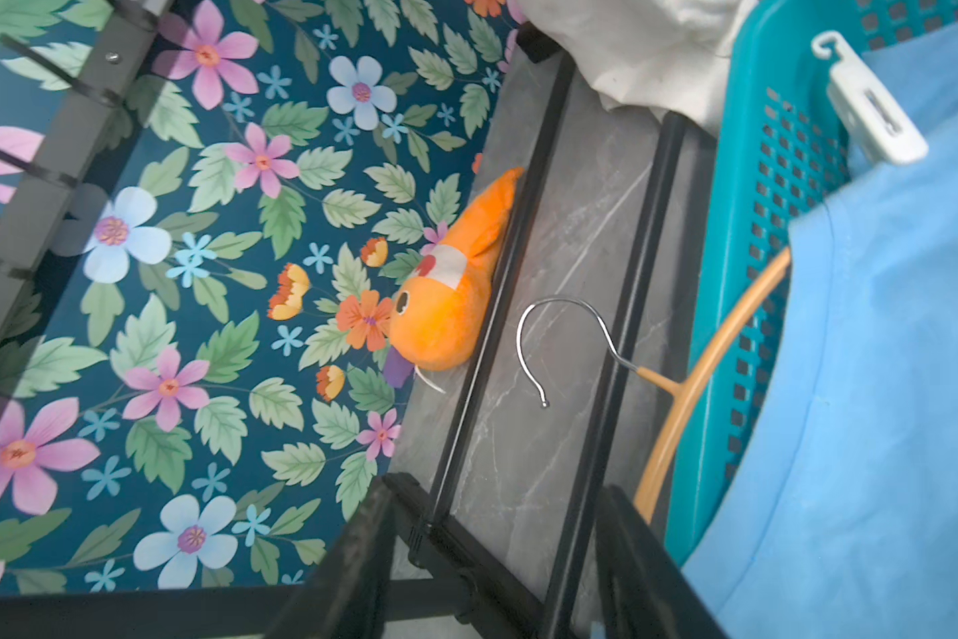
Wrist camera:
Query: State the distance between the gripper fingertips and the white plastic clothespin.
Result: 219 mm
Query: depth from camera for the blue t-shirt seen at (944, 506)
Result: 154 mm
Query: What lateral offset do the fingertips have to make up to be aligned with the blue t-shirt?
Result: 153 mm to the right
